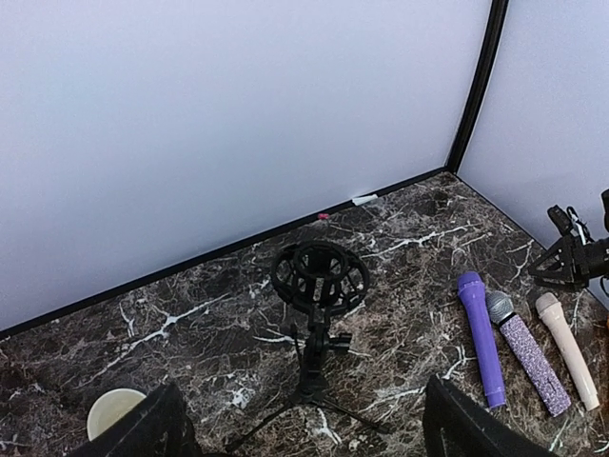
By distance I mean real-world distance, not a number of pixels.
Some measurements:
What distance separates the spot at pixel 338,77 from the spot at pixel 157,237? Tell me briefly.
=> Roughly 39.7 centimeters in a straight line.
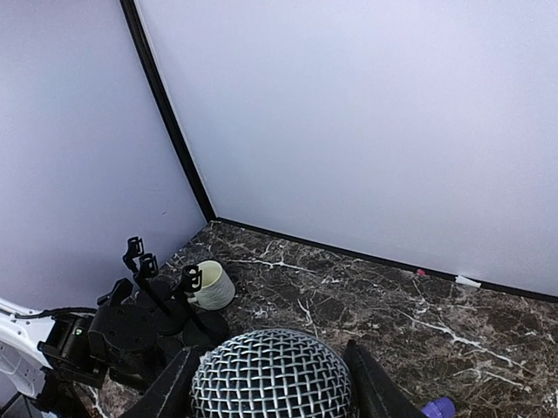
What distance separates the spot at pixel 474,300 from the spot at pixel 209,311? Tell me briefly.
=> Roughly 61.4 centimeters in a straight line.
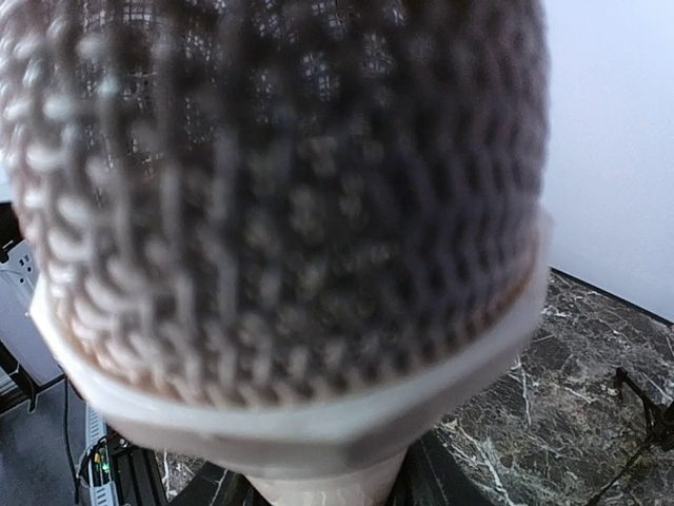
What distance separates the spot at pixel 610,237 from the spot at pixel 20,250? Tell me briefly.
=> Roughly 85.2 centimeters in a straight line.
